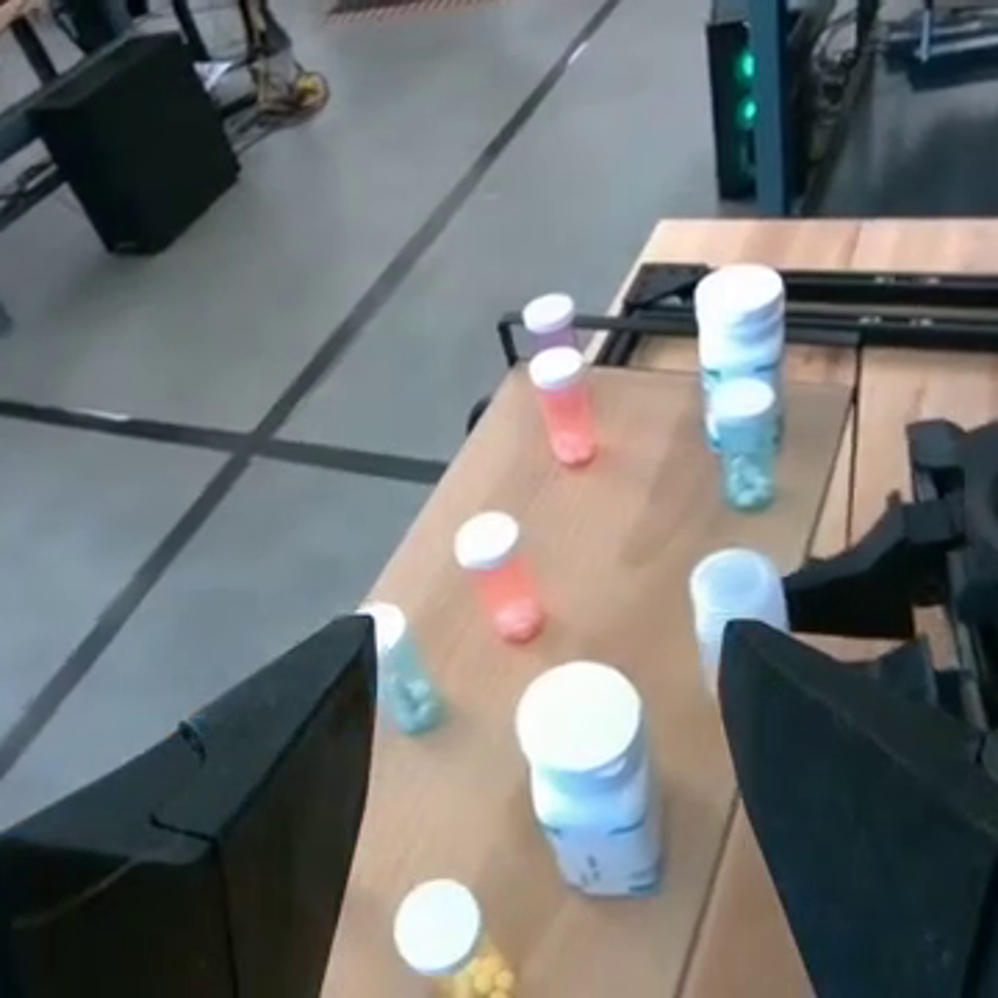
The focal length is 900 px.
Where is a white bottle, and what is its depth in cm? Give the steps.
Position in the image: (738, 300)
Endpoints: (699, 356), (780, 356)
Apparent size = 780 - 699 = 81 px
Real size ~ 3.6 cm
Distance = focal length * real size / apparent size = 900 * 3.6 / 81 = 40.0 cm
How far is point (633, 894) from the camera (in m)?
0.312
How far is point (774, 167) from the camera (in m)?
1.700
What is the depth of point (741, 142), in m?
2.284
